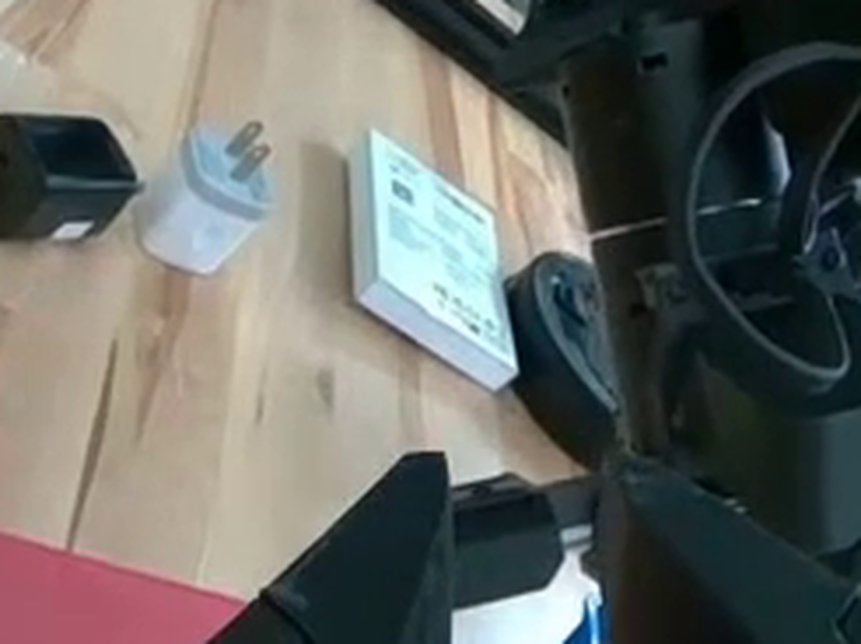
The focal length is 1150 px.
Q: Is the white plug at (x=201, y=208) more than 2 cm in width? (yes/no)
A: Yes
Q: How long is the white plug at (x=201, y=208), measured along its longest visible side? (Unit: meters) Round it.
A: That's around 0.06 m.
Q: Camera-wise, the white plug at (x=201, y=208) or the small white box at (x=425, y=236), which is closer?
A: The white plug is the nearer one.
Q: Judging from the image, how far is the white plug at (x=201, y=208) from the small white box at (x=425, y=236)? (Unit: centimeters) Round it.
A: ~14 cm
